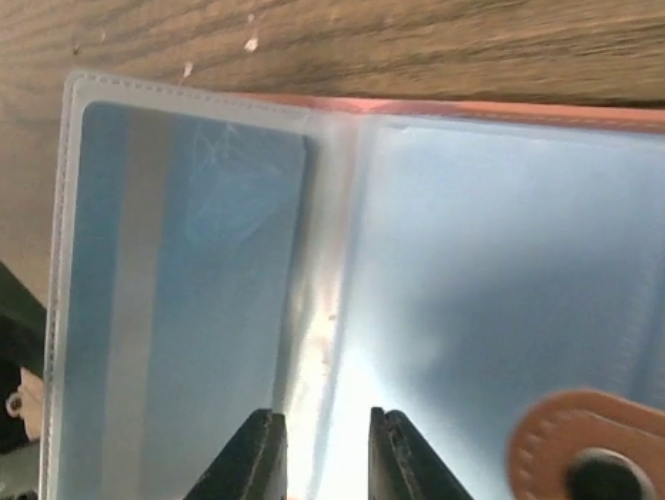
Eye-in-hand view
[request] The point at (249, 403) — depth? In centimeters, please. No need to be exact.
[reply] roughly 14 cm
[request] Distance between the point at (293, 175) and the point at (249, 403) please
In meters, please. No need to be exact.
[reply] roughly 0.06 m
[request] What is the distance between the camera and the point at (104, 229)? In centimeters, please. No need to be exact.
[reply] roughly 10 cm
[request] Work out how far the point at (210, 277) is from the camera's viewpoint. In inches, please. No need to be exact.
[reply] roughly 5 in
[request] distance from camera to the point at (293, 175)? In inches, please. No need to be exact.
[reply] roughly 5 in
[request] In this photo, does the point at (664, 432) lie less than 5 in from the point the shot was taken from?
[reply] yes
